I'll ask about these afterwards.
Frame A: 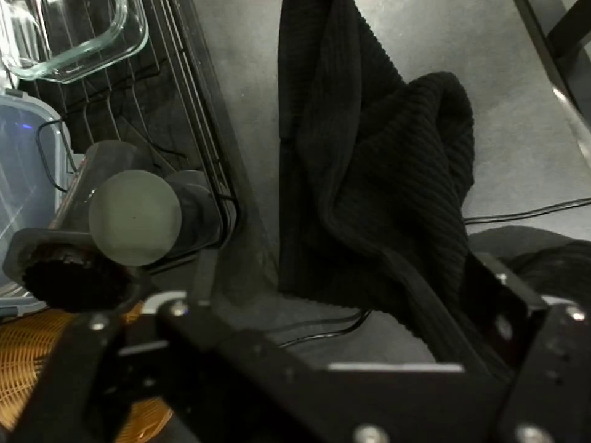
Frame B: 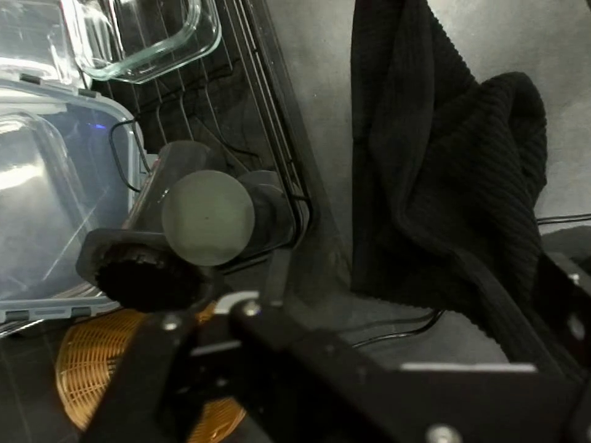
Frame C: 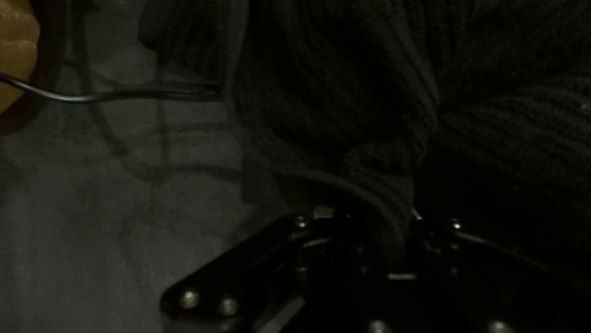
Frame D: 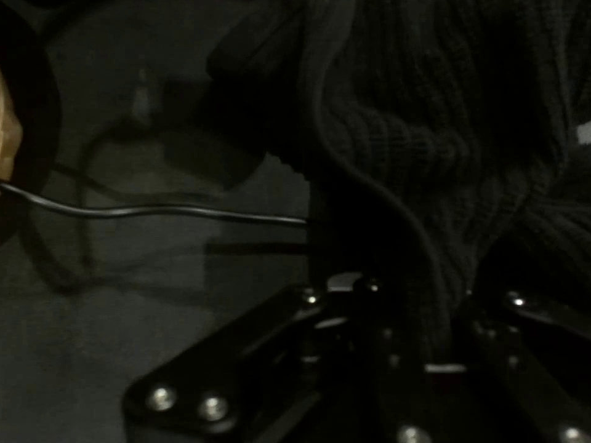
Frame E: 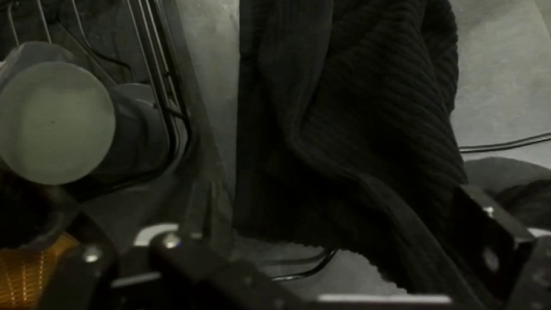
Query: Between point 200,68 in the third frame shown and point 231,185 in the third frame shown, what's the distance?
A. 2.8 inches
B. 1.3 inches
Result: A.
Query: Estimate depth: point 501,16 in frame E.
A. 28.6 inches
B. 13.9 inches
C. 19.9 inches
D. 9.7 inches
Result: B.
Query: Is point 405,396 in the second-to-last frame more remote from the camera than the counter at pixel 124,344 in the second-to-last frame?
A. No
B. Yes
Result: A.
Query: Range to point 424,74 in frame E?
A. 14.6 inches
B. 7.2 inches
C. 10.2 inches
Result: C.
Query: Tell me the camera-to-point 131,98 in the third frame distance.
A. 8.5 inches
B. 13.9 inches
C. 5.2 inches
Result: A.
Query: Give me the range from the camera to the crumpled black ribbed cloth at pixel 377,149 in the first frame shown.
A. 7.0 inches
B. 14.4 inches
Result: B.
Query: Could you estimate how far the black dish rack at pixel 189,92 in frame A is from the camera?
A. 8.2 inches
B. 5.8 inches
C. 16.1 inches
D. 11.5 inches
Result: C.
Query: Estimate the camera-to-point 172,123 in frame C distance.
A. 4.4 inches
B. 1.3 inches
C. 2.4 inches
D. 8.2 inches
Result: D.
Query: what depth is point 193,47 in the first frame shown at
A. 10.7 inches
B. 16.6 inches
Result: B.
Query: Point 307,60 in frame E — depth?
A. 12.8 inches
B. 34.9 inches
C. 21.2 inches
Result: A.
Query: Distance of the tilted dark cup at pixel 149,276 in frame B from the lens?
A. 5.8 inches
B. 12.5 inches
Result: B.
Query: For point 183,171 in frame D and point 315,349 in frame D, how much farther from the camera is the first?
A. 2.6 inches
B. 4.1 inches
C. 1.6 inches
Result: B.
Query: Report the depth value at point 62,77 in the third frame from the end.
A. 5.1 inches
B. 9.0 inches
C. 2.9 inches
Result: B.
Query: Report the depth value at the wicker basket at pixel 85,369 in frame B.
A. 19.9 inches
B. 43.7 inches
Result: A.
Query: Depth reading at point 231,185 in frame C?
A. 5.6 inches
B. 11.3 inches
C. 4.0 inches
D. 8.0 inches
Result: D.
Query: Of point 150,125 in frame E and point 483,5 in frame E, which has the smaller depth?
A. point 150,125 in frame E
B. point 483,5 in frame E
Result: A.
